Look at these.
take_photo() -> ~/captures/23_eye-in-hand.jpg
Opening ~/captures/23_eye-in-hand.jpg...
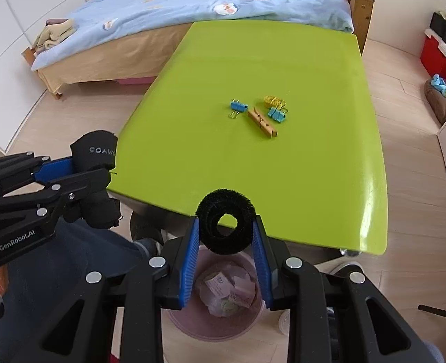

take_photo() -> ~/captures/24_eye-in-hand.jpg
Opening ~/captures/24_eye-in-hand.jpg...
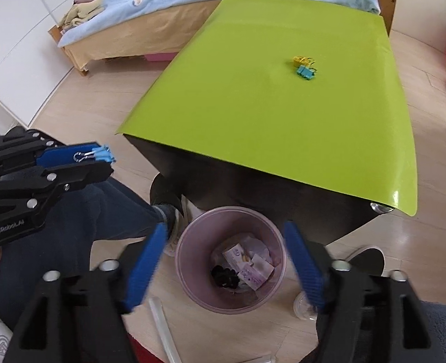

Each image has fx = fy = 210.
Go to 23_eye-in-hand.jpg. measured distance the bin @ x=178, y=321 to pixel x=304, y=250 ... 0.29 meters
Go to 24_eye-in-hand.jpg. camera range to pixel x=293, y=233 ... 0.11 meters
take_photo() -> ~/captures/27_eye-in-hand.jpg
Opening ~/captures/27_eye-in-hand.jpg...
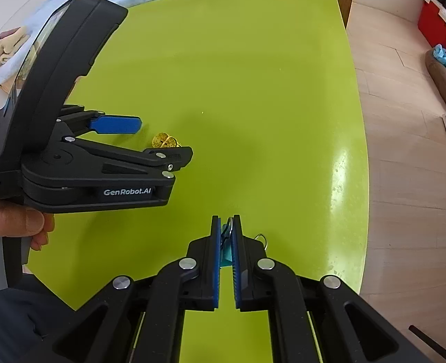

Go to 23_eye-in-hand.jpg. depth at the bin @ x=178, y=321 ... 0.36 meters
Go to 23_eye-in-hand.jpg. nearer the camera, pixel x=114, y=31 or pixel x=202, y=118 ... Pixel x=202, y=118
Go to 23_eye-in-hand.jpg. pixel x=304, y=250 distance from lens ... 0.26 meters
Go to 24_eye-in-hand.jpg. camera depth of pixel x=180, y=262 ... 0.40 meters
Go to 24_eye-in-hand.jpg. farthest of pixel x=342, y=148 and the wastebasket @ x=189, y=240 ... The wastebasket @ x=189, y=240
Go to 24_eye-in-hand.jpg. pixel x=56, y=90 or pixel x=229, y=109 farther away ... Pixel x=56, y=90
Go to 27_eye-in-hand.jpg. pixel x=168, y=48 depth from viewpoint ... 0.26 meters
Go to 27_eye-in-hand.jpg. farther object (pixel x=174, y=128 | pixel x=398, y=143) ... Pixel x=398, y=143
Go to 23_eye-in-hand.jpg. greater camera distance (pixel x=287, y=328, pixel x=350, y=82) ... Pixel x=287, y=328
